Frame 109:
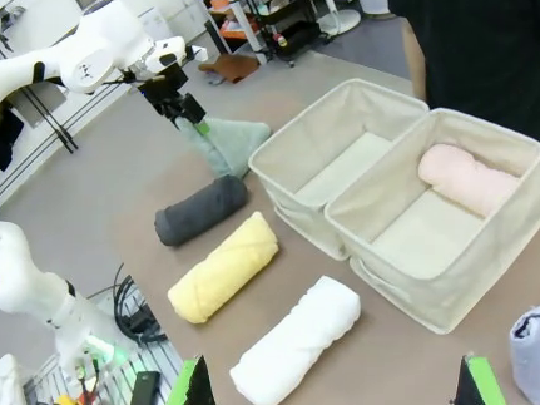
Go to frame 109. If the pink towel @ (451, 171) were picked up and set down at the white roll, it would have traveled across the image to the left.
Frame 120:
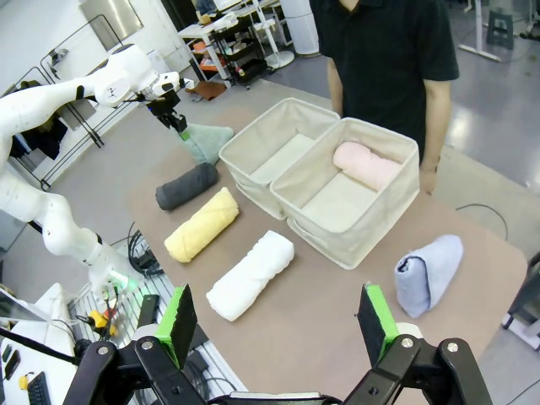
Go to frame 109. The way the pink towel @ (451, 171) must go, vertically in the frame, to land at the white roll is down.
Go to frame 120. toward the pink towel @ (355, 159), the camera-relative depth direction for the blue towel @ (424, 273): farther
